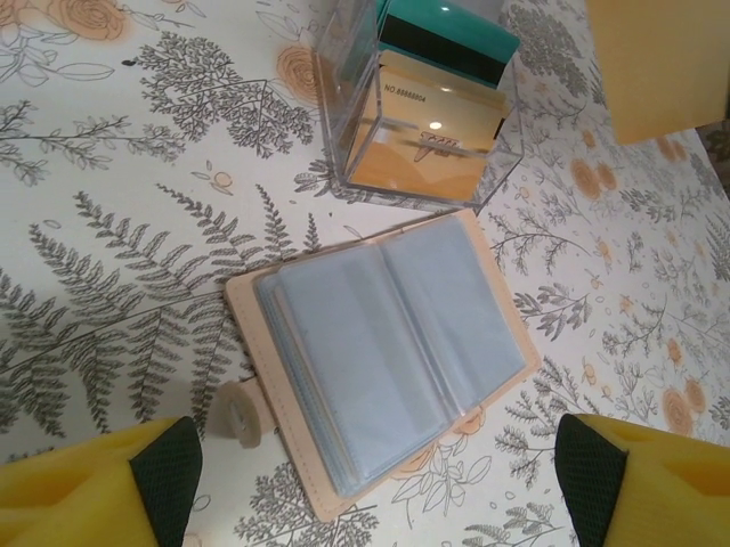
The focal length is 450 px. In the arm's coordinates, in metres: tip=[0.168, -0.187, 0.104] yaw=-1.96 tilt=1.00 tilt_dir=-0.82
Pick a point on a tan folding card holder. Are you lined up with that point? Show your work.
Tan folding card holder: at (327, 504)
Where the gripper would land if it went straight down: (242, 451)
Error right in the image ≈ 0.036 m
Error up in the image ≈ -0.019 m
Image right, in the arm's axes = (cos(yaw), sin(yaw)) = (cos(-1.96), sin(-1.96)) = (-0.379, -0.925)
Image up, in the arm's axes = (-sin(yaw), cos(yaw)) = (0.925, -0.379)
Move = error right * image right + error up * image up = 0.036 * (-0.379, -0.925) + (-0.019) * (0.925, -0.379) = (-0.031, -0.026) m
Goal = tip + move = (0.168, -0.187) + (-0.031, -0.026) = (0.137, -0.213) m
Length of the move = sqrt((-0.031)^2 + (-0.026)^2) = 0.040 m
Lined up (within 0.02 m)? 0.040 >= 0.02, so no
